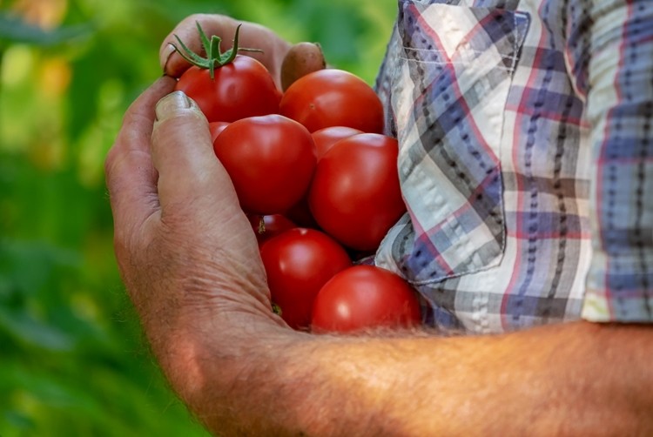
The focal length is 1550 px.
> What's the distance from my viewpoint to the red tomato at pixel (358, 191)? Tell me briefly.
79.5 centimeters from the camera.
> How far away from the viewer does the green calyx at pixel (211, 51) sit? Tell me briefly.
Estimated at 85.6 centimeters.
> I'm checking: the point at (474, 370) further than 170 centimeters from the camera? Return a boolean.
false
